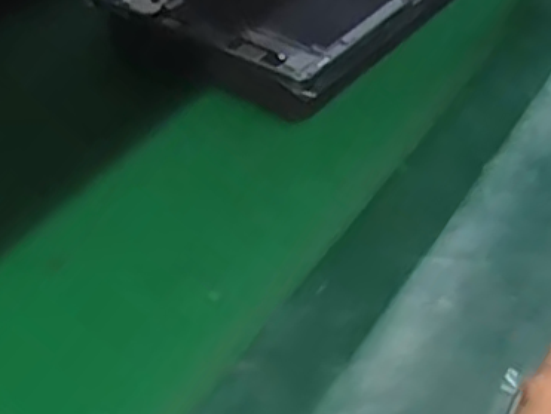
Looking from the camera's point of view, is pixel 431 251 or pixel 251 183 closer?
pixel 431 251

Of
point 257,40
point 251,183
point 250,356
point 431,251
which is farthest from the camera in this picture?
point 257,40

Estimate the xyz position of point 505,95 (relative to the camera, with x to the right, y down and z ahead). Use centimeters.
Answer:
(13.5, -6.5, 51.3)

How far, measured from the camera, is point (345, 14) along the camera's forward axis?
0.564 metres

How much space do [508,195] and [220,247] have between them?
0.150 meters

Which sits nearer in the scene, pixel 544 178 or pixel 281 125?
pixel 544 178

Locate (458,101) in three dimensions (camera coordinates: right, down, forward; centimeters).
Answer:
(10.7, -6.2, 51.3)

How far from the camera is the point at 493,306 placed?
15.74 inches

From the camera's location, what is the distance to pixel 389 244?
1.388 ft

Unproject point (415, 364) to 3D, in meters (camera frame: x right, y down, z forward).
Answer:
(0.058, 0.066, 0.370)

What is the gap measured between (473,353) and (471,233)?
0.072 m

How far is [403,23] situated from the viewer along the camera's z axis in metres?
0.552

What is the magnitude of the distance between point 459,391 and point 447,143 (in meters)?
0.165

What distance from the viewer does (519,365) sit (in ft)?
1.247

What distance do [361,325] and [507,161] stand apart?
0.145 metres

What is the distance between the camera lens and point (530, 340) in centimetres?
38.8

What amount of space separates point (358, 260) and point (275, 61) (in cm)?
15.3

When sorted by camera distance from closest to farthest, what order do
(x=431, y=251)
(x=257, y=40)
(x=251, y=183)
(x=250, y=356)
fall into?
(x=250, y=356)
(x=431, y=251)
(x=251, y=183)
(x=257, y=40)

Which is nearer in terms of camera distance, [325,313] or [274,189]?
[325,313]

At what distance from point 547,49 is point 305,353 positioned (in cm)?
28.6

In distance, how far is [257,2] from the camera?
56.4 cm

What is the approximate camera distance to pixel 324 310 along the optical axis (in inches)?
15.13

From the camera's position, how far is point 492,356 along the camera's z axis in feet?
1.245
